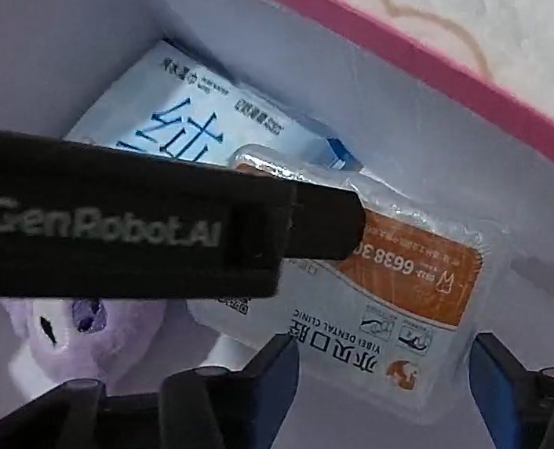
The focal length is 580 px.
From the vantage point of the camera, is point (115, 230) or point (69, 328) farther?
point (69, 328)

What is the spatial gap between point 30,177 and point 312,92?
0.156 m

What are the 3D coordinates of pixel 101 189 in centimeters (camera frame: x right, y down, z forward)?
(-2.3, -0.4, 7.3)

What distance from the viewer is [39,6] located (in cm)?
22.4

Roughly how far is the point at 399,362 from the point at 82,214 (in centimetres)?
8.7

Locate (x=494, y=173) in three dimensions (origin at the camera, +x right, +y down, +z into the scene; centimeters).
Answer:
(5.9, -1.4, 15.2)

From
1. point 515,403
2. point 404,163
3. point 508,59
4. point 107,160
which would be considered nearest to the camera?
point 107,160

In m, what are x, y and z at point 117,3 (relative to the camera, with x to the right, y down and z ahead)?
(-0.077, -0.101, 0.252)

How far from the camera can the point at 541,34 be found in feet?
0.743

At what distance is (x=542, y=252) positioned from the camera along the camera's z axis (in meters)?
0.173

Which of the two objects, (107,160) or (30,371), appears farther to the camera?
(30,371)

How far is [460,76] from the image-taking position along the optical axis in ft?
0.421

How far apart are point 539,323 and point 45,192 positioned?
0.185 meters

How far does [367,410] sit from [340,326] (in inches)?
3.29

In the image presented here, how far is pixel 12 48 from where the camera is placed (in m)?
0.228

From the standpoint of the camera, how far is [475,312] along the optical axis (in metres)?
0.129

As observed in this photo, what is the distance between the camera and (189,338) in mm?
233

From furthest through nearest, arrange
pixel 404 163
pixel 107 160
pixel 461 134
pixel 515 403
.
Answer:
pixel 404 163 > pixel 461 134 > pixel 515 403 > pixel 107 160

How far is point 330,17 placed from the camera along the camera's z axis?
0.152 metres

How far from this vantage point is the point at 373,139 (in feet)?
0.667

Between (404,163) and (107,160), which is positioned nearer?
(107,160)

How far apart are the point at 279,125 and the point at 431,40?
0.077 m

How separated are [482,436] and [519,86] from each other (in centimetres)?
14.1
